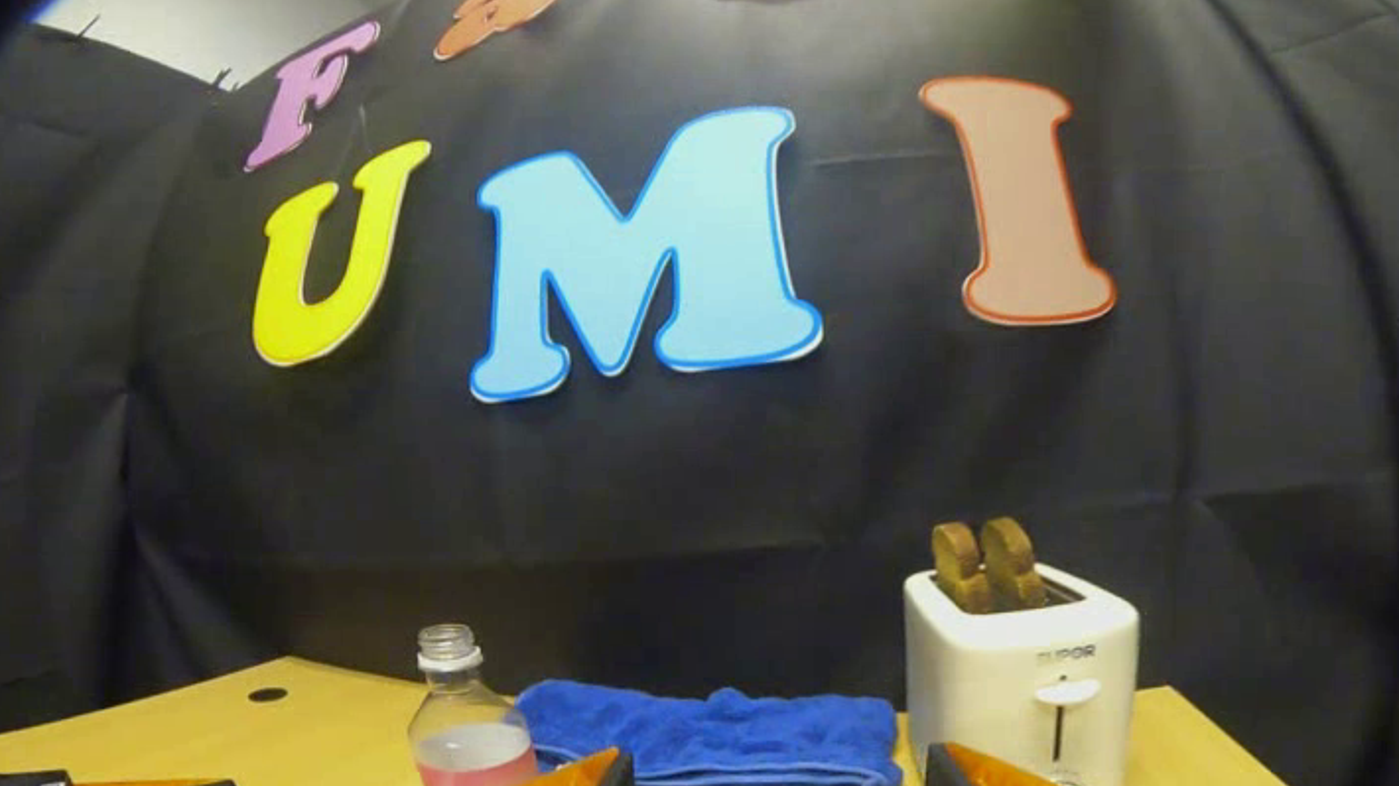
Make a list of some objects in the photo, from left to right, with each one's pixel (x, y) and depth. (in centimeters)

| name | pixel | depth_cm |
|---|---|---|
| yellow letter U | [290, 329] | 58.7 |
| blue letter M | [708, 211] | 54.2 |
| brown toast slice | [958, 570] | 40.0 |
| brown toast slice | [1009, 560] | 40.0 |

